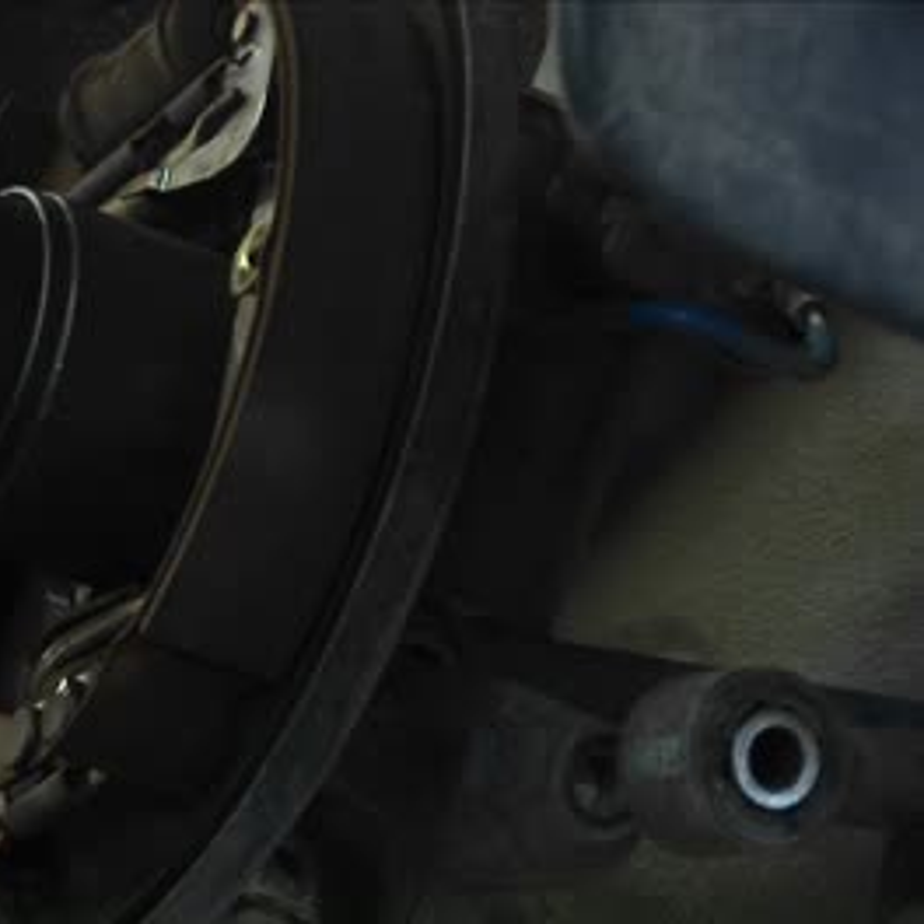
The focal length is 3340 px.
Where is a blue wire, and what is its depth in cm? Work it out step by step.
Position in the image: (747, 337)
Edge pixels: (631, 309), (834, 358)
Size in the image = √((834 - 631)² + (358 - 309)²) = 209 px
Physical size ≈ 7.0 cm
Distance from the camera = focal length · physical size / size in the image = 3340 · 7.0 / 209 = 111.9 cm
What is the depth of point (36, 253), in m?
1.158
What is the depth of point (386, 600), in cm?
109.5
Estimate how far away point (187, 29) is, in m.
1.270
